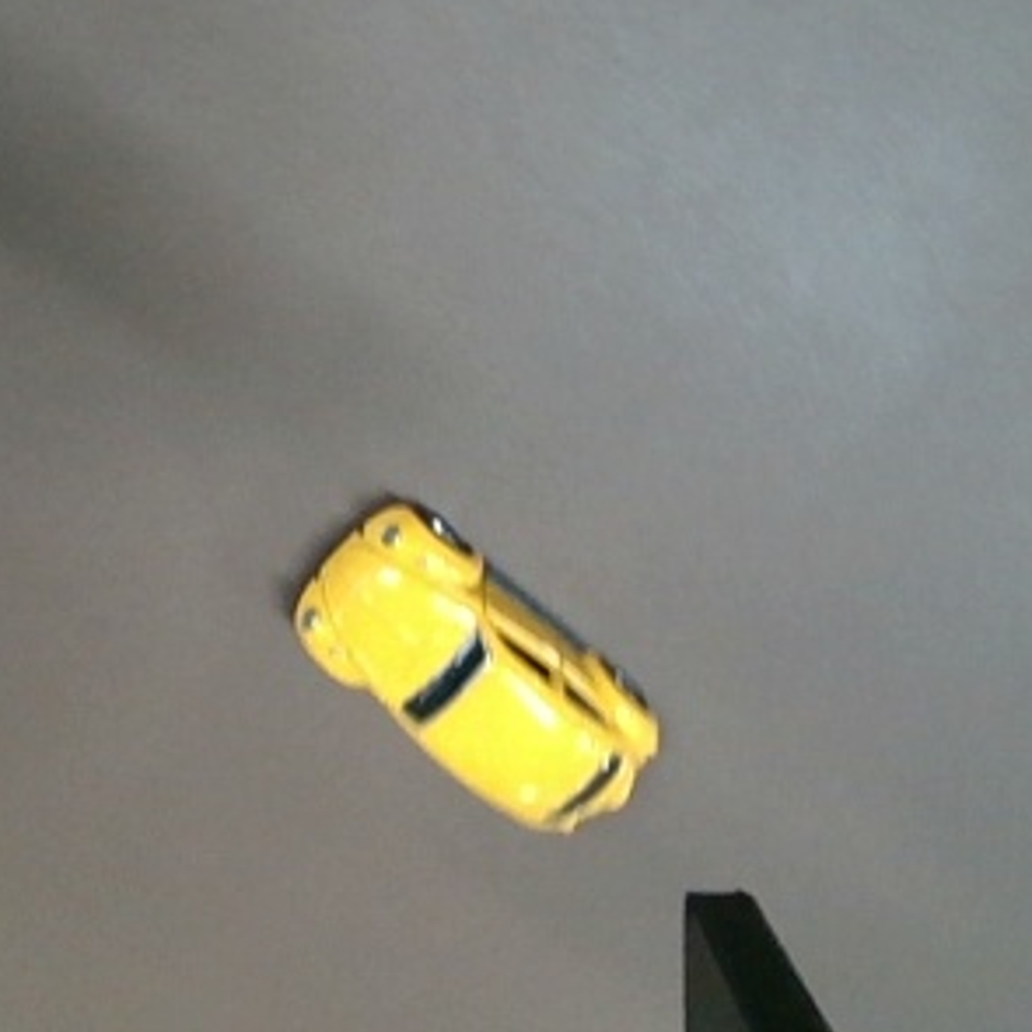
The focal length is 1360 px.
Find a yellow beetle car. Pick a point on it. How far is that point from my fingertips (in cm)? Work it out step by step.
Where the fingertips would meet: pixel (290, 914), depth ~ 16.4 cm
Yellow beetle car: pixel (407, 610), depth ~ 33.8 cm
Forward = object depth - fingertip depth = 33.8 - 16.4 = 17.4 cm
Right of the fingertips ~ 1.8 cm
Down from the fingertips ~ -1.3 cm
Straight-line distance = sqrt(forward**2 + right**2 + down**2) = sqrt(17.4**2 + 1.8**2 + (-1.3)**2) = 17.5 cm
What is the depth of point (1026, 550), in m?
0.358
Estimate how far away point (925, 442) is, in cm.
34.9
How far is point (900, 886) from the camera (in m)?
0.390
